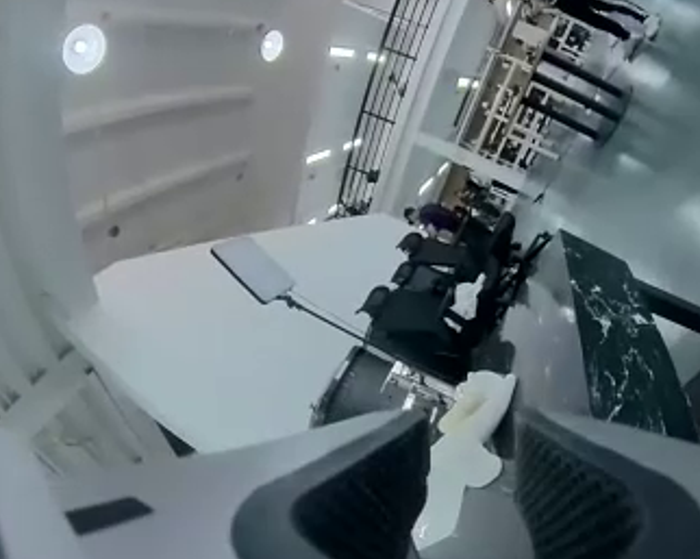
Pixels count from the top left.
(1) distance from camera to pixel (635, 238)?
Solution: Roughly 113.5 centimeters from the viewpoint.
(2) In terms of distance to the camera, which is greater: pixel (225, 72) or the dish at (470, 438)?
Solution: Looks like pixel (225, 72).
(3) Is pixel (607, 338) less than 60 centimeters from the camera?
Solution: yes
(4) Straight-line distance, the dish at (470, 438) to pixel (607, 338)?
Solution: About 20.7 centimeters.
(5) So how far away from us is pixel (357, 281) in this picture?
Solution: Estimated at 364.8 centimeters.
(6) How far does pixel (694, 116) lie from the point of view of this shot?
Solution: Around 84.4 centimeters.
